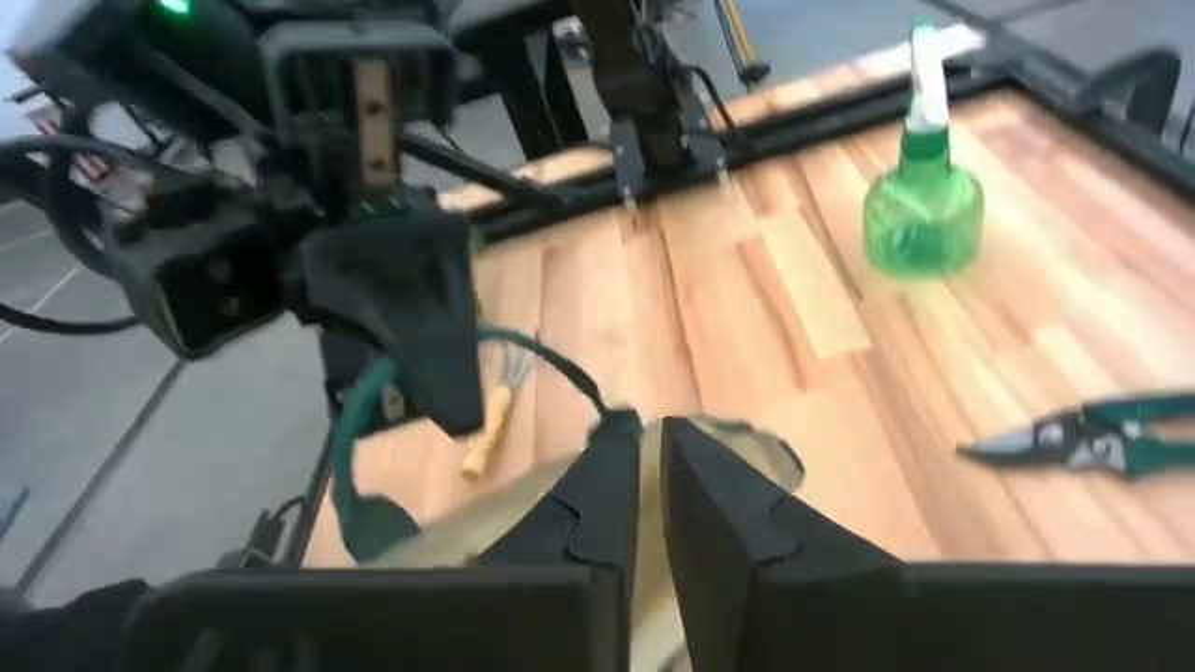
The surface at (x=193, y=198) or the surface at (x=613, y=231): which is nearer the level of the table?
The surface at (x=613, y=231) is lower.
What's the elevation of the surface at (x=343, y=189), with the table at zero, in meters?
Its height is 0.291 metres.
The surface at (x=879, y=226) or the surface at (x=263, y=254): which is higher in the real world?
It's the surface at (x=263, y=254).
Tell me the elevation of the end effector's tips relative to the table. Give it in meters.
The drop is 0.275 metres.
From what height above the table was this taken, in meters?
The camera is at 0.362 metres.
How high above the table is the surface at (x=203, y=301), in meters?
It's 0.278 metres up.
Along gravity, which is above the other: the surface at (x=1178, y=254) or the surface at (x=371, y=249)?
It's the surface at (x=371, y=249).
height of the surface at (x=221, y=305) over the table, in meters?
It's 0.272 metres up.
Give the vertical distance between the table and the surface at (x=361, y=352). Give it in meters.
Its height is 0.242 metres.
